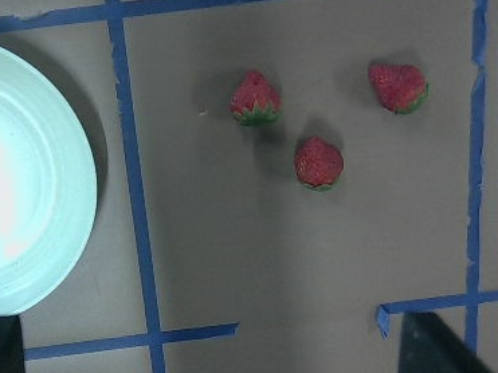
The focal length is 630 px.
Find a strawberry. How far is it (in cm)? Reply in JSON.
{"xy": [400, 86], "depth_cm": 39.6}
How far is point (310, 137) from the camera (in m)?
0.431
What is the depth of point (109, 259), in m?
0.449
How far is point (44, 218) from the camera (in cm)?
42.9
